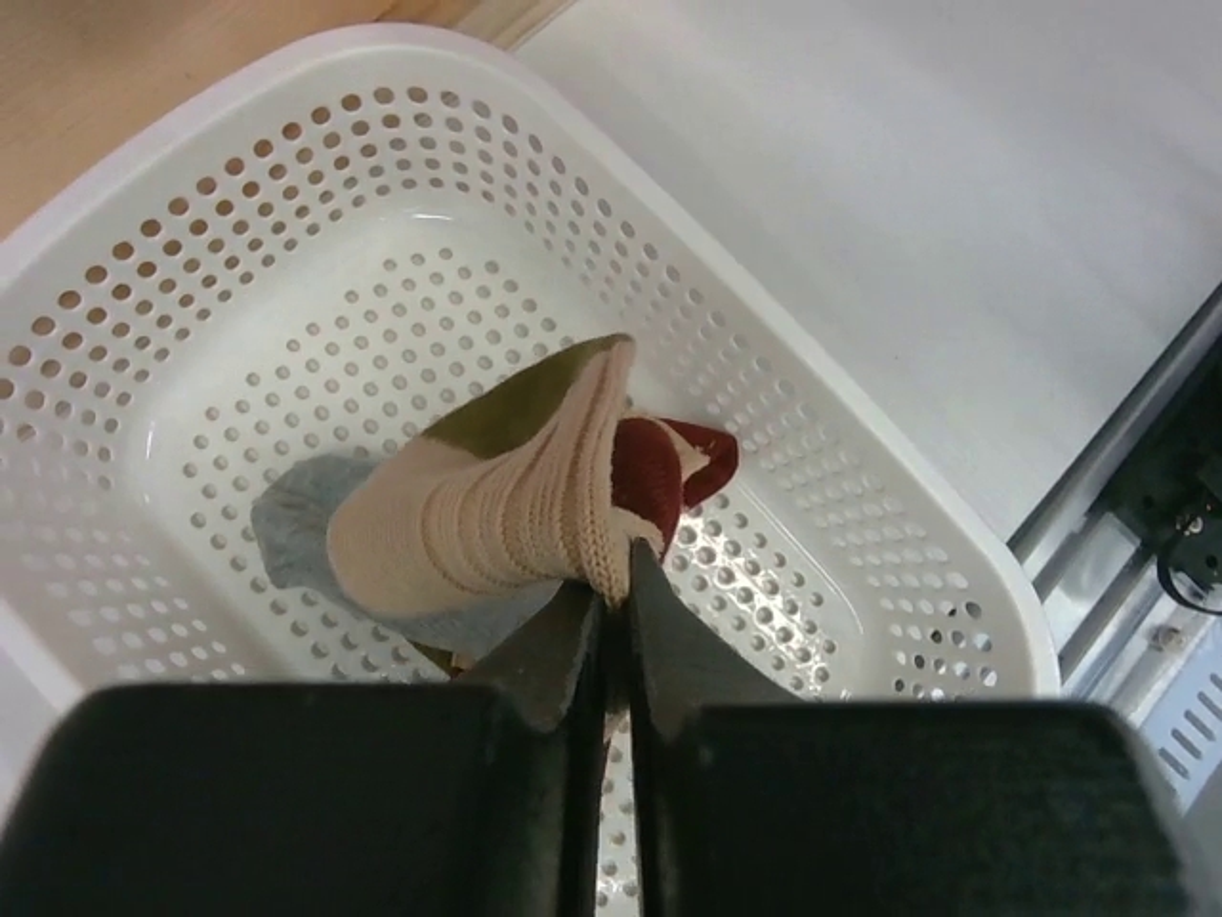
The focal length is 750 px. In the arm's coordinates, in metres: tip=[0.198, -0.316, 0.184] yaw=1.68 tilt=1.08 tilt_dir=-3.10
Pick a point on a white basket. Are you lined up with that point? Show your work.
White basket: pixel (379, 220)
Spot straight below the gripper: (613, 554)
Error right in the picture ≈ -0.083 m
Error up in the picture ≈ 0.154 m
Picture right, in the arm's axes = (cos(yaw), sin(yaw)) = (cos(1.68), sin(1.68)) = (-0.109, 0.994)
Picture up, in the arm's axes = (-sin(yaw), cos(yaw)) = (-0.994, -0.109)
Move = error right × picture right + error up × picture up = -0.083 × (-0.109, 0.994) + 0.154 × (-0.994, -0.109) = (-0.144, -0.099) m
Target = tip + move = (0.198, -0.316) + (-0.144, -0.099) = (0.054, -0.415) m
Length of the move = √((-0.144)² + (-0.099)²) = 0.175 m
Lined up (within 0.02 m)? 0.175 ≥ 0.02, so no
